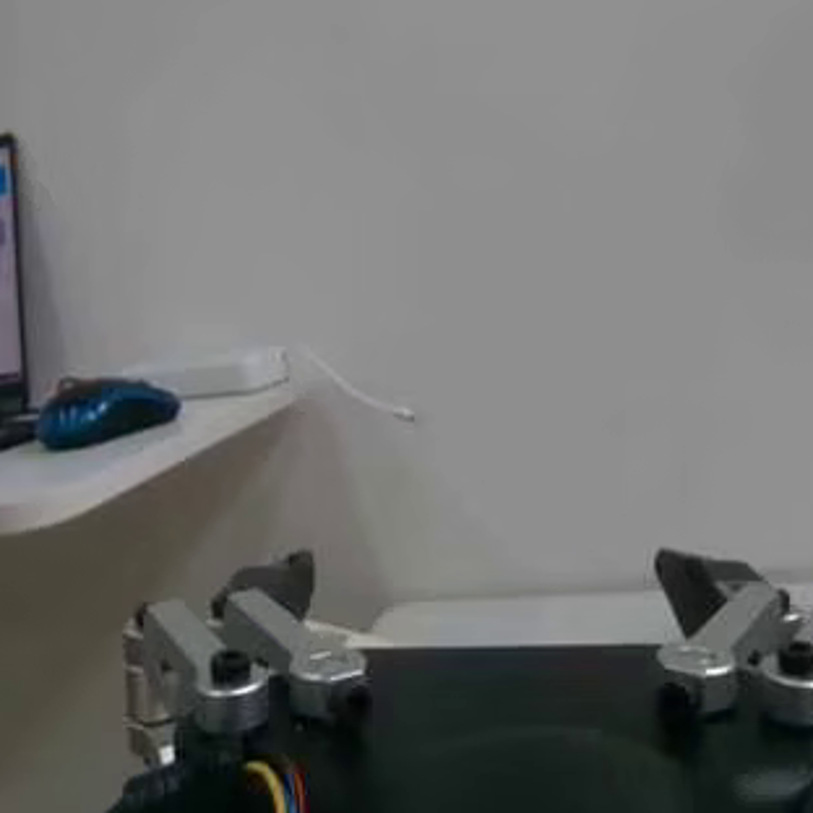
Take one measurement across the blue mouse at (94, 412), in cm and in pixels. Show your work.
Actual size ≈ 8.4 cm
Endpoints: (38, 418), (178, 404)
Size in the image = sqrt((178 - 38)^2 + (418 - 404)^2) = 141 px
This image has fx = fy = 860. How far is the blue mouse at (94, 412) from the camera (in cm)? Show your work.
Distance from the camera = focal length * actual size / size in the image = 860 * 8.4 / 141 = 51.2 cm
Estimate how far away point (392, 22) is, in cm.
67.3
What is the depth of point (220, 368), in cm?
64.9
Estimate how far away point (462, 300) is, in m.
0.69
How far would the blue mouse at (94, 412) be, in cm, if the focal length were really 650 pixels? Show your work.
Distance from the camera = focal length * actual size / size in the image = 650 * 8.4 / 141 = 38.7 cm
